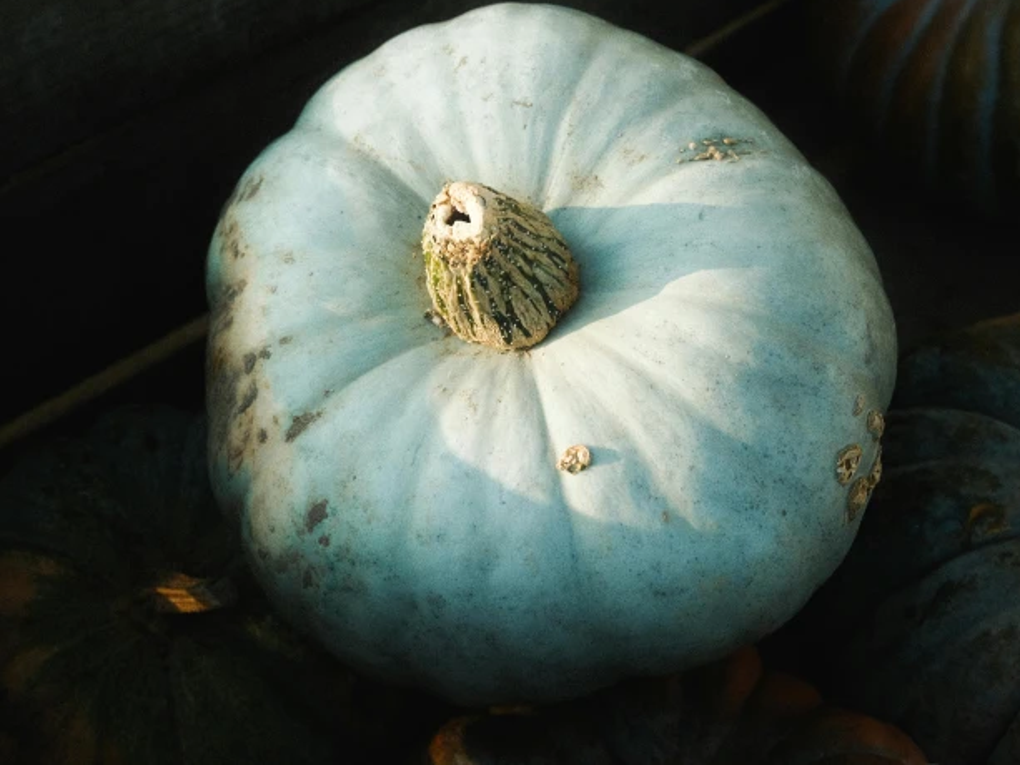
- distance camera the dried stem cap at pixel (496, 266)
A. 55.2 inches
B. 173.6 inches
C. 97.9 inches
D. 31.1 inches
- D
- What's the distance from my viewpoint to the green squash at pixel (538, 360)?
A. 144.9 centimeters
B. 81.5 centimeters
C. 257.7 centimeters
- B
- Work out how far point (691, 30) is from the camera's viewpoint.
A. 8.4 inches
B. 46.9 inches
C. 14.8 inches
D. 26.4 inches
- B
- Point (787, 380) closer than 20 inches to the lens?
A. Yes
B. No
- B
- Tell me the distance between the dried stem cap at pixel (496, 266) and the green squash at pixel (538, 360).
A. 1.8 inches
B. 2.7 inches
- A
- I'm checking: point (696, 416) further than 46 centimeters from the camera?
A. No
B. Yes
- B
